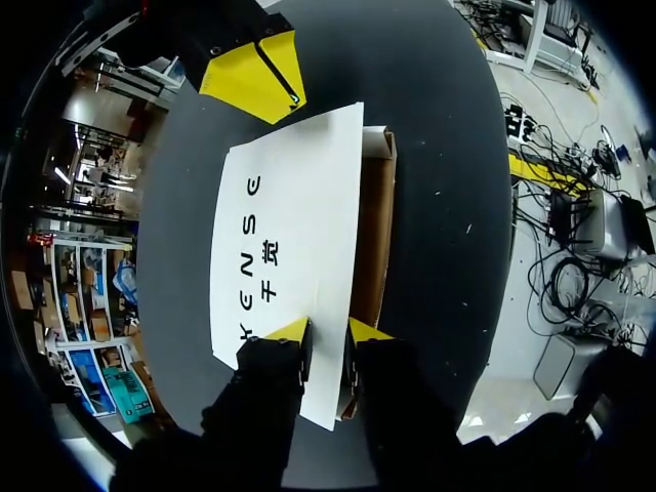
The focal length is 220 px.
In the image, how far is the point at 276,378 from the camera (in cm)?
6.1

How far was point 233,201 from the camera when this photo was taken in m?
0.15

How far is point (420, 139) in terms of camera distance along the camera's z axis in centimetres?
14.1

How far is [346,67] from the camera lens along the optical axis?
0.560 ft

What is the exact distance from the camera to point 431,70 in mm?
137

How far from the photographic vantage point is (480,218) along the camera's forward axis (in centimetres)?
12.2

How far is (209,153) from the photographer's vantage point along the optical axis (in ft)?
0.82

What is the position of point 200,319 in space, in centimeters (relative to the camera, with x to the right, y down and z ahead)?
(-17.3, 10.5, 23.9)

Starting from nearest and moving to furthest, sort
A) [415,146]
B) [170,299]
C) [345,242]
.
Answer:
1. [345,242]
2. [415,146]
3. [170,299]

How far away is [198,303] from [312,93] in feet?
0.94

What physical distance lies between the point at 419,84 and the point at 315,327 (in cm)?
20.5

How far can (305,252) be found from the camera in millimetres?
110

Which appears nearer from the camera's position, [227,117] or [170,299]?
[227,117]

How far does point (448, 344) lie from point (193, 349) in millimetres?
331

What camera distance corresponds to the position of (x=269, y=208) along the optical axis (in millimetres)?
128

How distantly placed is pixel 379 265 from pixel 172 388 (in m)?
0.55

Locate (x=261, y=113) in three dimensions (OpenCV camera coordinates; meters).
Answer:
(-0.030, -0.056, 0.080)

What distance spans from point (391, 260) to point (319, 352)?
0.258 ft

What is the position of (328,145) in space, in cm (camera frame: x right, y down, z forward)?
(-0.1, -5.2, 10.8)

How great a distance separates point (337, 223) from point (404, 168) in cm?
8.1

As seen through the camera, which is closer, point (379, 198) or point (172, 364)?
point (379, 198)

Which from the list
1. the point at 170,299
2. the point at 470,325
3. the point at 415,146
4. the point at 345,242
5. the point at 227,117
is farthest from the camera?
the point at 170,299

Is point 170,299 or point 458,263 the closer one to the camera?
point 458,263
